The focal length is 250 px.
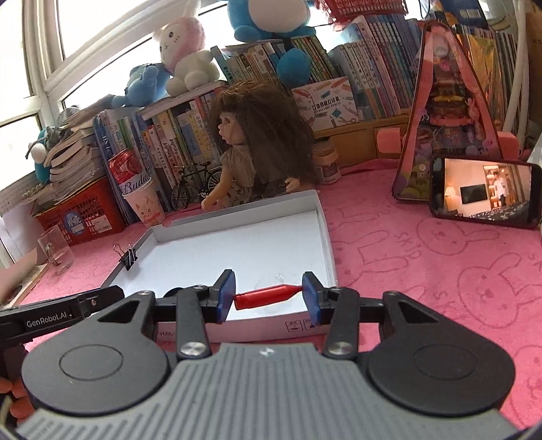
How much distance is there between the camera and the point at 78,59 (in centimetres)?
55.4

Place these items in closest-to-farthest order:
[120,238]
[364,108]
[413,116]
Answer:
[413,116] < [364,108] < [120,238]

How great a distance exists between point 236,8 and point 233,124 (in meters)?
0.297

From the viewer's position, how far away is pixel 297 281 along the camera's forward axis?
10.14 inches

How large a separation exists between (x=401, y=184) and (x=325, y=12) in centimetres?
45.5

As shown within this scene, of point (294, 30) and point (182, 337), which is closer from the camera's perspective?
point (182, 337)

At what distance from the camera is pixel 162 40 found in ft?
1.619

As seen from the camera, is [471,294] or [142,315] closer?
[142,315]

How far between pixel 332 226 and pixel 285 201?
85 millimetres

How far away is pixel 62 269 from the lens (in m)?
0.453

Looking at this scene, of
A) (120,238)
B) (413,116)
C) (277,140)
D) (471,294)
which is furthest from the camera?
(120,238)

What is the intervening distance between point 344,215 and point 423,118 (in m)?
0.175

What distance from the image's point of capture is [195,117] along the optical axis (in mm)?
516

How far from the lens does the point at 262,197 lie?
17.43 inches

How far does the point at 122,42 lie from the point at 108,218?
549 millimetres

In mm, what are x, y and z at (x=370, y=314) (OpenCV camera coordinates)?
(39, 38, 85)

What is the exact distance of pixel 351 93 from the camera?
17.17 inches

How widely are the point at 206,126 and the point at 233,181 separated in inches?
6.09

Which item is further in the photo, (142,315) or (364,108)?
(364,108)

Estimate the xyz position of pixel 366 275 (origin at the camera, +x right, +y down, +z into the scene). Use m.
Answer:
(0.098, 0.060, 0.235)

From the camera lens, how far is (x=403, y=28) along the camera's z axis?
1.233 ft

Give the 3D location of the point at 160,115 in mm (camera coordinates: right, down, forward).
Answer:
(-243, -227, 506)

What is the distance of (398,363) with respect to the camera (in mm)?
46
